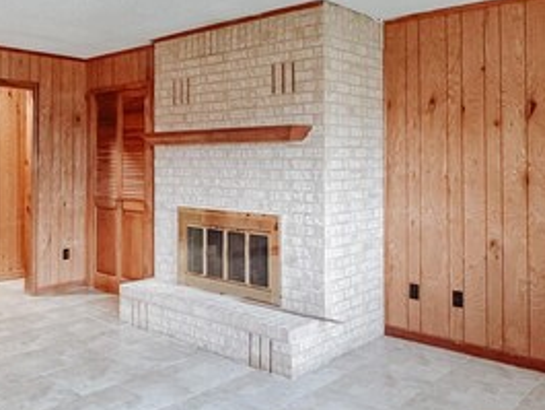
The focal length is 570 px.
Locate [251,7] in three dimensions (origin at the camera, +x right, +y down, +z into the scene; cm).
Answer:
(-16, -137, 398)

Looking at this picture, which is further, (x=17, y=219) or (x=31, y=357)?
(x=17, y=219)

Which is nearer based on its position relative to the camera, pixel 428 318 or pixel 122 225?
pixel 428 318

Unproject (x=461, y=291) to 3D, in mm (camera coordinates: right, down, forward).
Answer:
(1288, 602, 4132)

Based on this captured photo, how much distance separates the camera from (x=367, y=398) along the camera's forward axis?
3261 mm

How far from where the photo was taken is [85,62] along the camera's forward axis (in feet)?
19.4

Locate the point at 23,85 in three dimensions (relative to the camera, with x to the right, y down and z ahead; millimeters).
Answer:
(-2429, -1154, 5348)

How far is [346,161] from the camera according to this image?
13.3ft

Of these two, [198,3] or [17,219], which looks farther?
[17,219]

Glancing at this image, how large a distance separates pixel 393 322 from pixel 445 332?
391mm

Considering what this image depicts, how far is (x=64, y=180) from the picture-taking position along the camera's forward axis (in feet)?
19.0

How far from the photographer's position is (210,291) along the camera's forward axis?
14.9 ft

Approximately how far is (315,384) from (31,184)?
3.64 metres

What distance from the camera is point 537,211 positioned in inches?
151

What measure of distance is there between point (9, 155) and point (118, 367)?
3673 mm

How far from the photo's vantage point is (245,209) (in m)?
4.31

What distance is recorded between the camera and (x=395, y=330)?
174 inches

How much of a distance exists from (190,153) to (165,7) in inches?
48.7

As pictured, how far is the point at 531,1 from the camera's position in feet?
12.4

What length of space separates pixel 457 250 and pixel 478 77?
1.18m

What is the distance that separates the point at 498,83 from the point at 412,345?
1.90 metres
